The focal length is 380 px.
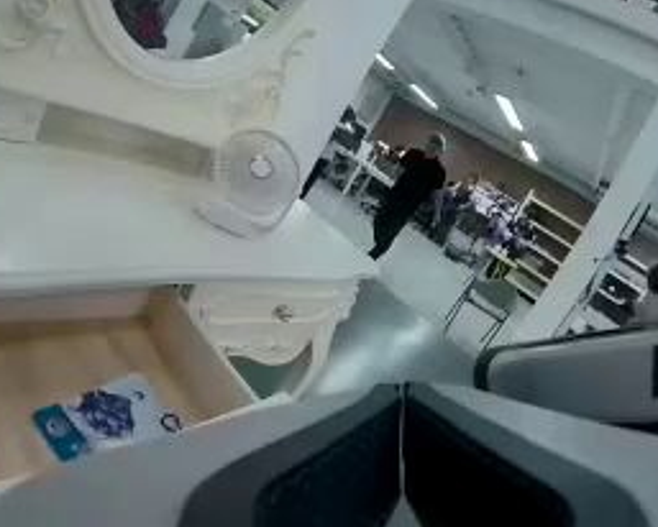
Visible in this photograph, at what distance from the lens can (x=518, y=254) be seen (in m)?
4.523

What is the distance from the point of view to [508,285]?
10.828ft

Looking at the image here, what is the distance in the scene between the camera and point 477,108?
446.5 centimetres

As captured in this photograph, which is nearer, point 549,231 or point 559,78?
point 559,78

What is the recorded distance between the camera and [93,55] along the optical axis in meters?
0.599

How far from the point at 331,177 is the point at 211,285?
16.091 ft

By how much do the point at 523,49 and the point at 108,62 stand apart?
3.465 metres

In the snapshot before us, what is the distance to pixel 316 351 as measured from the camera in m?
0.979

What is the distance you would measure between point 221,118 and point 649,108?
334.6cm

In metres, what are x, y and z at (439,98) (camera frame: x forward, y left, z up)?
(4.675, -1.426, 2.201)

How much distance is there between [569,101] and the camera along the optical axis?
316.0 centimetres

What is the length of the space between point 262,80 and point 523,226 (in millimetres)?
4492

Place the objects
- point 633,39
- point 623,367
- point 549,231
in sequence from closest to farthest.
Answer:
point 623,367 < point 633,39 < point 549,231

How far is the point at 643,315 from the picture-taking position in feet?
0.531

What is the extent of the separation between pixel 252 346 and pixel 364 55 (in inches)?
34.73

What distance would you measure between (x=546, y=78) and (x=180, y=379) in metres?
3.906

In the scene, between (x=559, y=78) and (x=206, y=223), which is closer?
(x=206, y=223)

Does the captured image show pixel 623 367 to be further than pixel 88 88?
No

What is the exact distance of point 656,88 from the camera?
1848 millimetres

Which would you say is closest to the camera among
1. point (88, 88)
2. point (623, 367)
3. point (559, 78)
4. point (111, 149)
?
point (623, 367)

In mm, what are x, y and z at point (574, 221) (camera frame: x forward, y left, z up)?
(4185, -3054, 458)

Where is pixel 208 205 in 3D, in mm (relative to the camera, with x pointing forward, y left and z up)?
(656, 206, 94)

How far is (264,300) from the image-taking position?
705 millimetres
